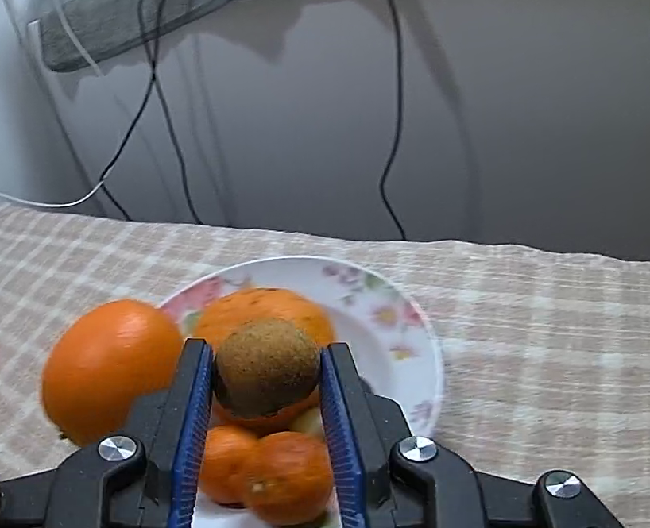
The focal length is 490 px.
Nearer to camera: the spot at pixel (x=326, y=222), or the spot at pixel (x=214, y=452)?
The spot at pixel (x=214, y=452).
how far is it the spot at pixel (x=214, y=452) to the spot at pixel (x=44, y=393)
Around 8.1 centimetres.
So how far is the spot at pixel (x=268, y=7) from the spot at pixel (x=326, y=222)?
Around 25.0 centimetres.
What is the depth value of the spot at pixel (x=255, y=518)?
Around 19.0 centimetres.
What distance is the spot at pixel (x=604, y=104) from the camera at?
Around 35.6 centimetres.
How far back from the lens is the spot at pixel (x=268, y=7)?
Around 40.3 centimetres.
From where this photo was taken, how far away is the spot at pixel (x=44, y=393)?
Around 18.8 centimetres.
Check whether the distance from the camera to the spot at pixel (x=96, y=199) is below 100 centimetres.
Yep.
